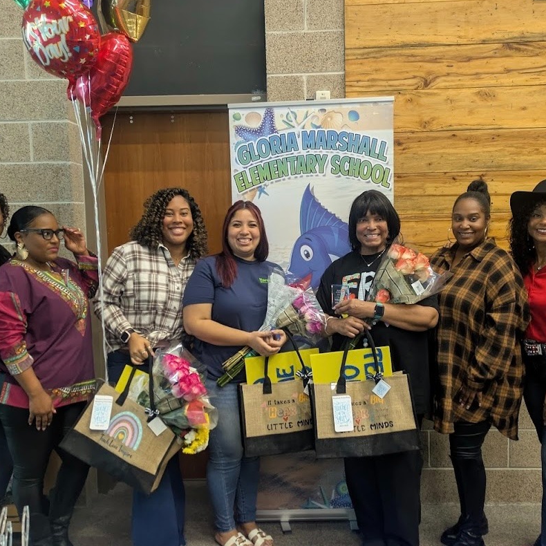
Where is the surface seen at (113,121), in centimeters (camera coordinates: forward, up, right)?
(345, 92, -97)

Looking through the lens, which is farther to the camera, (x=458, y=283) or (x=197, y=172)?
(x=197, y=172)

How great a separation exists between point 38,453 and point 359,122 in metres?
2.12

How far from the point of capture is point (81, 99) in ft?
8.00

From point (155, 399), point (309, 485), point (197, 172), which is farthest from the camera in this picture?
point (197, 172)

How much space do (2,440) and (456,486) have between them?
2.32 m

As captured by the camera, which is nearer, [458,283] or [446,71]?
[458,283]

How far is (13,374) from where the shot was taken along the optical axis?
2.29 metres

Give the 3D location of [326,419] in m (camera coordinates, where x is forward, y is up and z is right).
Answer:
(2.21, -0.58, 0.21)

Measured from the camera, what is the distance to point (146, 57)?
3.34 m

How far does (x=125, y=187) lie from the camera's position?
3.51 meters

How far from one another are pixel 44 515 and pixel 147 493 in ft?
2.06

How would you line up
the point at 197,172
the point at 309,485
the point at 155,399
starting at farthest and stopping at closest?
the point at 197,172, the point at 309,485, the point at 155,399

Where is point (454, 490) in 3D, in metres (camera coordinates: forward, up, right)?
(3.06, -1.20, 1.00)

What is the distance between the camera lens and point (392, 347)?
2.29 meters

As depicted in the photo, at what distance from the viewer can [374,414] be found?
7.22 ft

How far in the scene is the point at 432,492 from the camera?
10.1ft

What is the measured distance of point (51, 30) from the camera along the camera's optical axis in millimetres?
2197

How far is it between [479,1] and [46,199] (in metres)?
2.66

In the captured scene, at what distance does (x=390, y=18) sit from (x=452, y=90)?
0.53m

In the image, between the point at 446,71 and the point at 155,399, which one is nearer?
the point at 155,399

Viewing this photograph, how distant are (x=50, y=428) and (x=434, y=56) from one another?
2731 mm

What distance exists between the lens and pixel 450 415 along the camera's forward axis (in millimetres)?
2372
